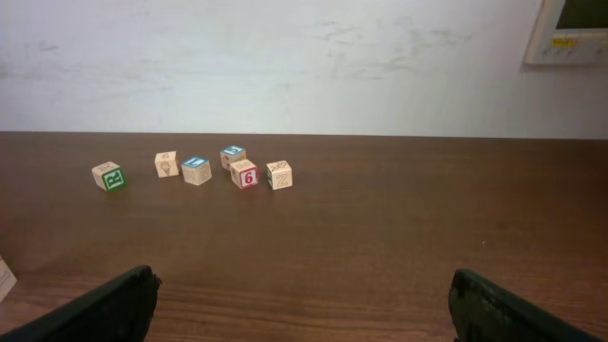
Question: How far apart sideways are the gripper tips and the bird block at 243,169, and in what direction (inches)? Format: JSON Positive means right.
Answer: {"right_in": -3.4}

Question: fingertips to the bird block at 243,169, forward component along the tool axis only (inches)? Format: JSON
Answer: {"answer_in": 13.2}

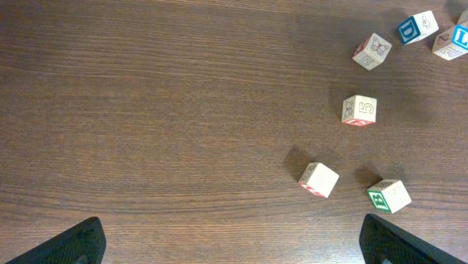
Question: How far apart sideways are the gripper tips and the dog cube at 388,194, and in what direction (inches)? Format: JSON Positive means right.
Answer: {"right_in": 7.4}

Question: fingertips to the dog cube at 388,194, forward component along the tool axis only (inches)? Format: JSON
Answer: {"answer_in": 7.2}

